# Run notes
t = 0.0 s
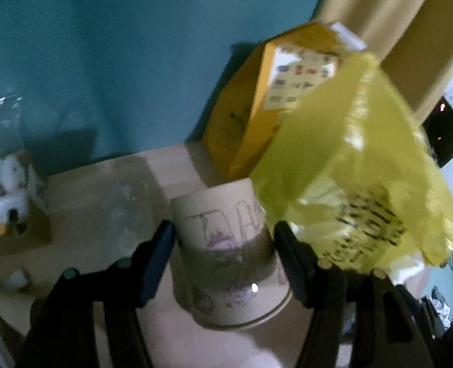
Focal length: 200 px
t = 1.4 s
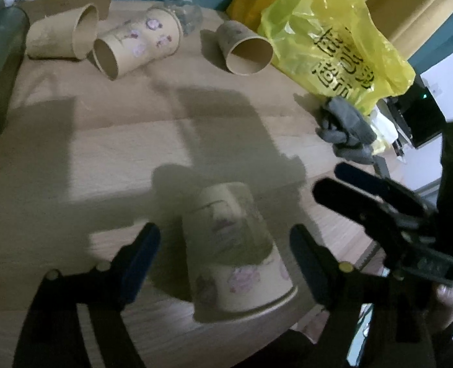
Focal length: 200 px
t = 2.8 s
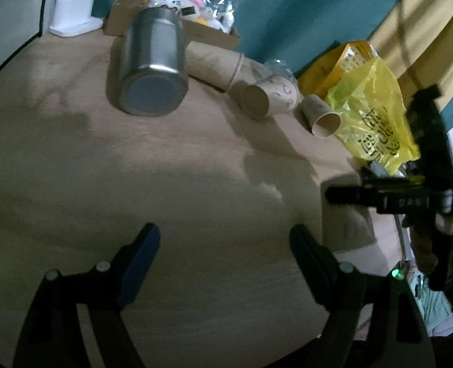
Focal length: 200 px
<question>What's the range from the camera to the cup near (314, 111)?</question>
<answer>35.9 centimetres.</answer>
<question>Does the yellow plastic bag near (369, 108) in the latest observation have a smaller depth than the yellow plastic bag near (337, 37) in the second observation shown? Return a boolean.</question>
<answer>False</answer>
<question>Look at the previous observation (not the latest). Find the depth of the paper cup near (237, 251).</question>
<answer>10.6 centimetres.</answer>
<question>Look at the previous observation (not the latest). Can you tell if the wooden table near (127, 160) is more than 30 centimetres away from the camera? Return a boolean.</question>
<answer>False</answer>
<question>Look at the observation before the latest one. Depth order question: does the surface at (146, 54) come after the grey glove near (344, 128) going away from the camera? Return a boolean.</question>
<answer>False</answer>
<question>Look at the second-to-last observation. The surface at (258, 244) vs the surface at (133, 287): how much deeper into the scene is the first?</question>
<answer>3.7 centimetres.</answer>
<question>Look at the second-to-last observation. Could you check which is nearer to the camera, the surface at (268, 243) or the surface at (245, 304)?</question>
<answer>The surface at (245, 304).</answer>
